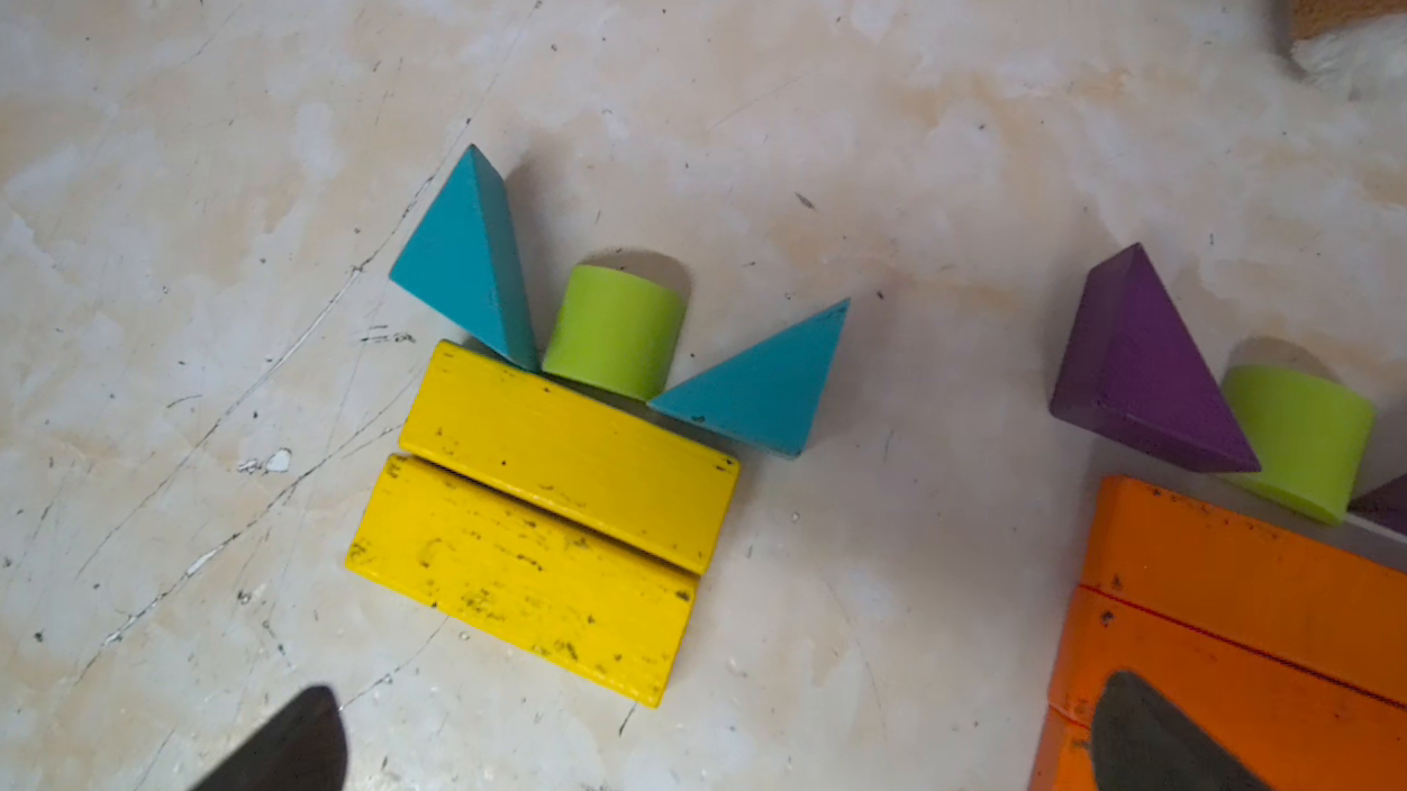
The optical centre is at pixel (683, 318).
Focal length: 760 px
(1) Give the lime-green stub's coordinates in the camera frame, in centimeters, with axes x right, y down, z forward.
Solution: (-2.3, 0.4, 20.7)
